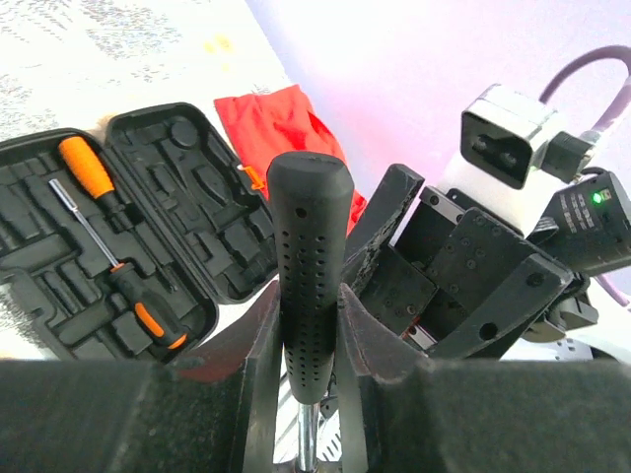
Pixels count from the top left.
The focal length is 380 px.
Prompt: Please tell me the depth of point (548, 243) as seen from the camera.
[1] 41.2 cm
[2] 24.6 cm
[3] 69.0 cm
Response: [2]

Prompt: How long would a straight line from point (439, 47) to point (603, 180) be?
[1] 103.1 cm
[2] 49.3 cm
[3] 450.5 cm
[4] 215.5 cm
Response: [2]

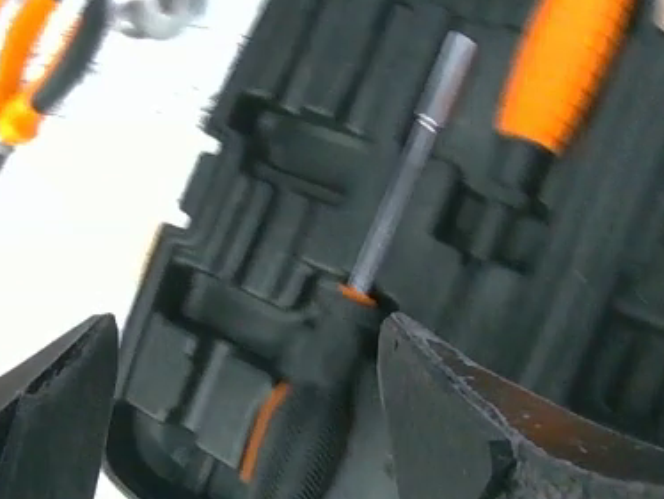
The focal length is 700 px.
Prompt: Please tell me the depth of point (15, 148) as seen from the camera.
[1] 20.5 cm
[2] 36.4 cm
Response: [2]

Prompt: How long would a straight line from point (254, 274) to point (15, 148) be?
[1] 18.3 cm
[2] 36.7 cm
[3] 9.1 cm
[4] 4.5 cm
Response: [1]

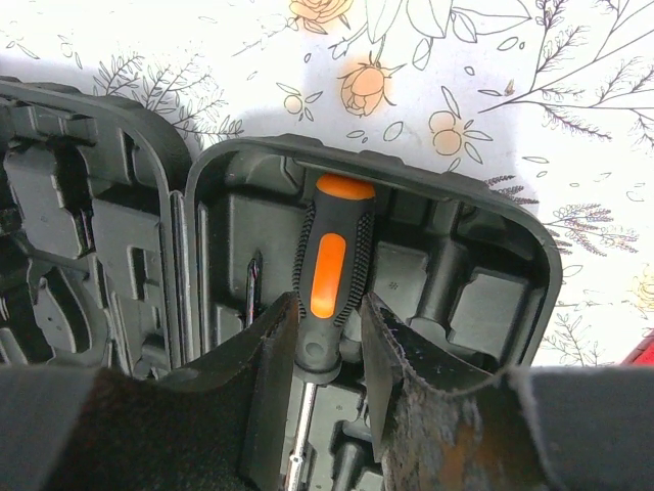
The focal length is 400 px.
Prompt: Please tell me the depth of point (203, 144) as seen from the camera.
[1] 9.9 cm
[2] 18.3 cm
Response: [2]

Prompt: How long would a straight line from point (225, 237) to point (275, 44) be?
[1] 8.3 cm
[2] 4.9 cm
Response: [1]

